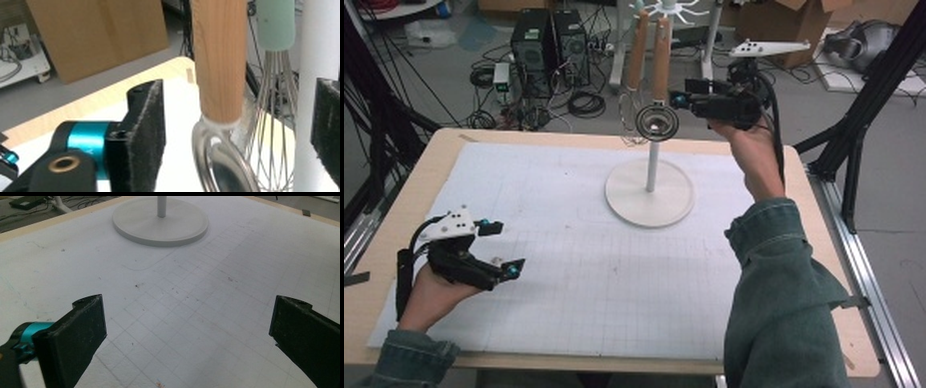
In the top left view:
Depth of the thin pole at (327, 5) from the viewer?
Approximately 0.4 feet
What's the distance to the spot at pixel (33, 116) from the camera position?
Approximately 6.0 feet
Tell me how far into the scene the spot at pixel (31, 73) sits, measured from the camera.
Approximately 6.7 feet
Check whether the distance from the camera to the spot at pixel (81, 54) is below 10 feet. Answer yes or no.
Yes
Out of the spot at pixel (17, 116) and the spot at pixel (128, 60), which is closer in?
The spot at pixel (17, 116)
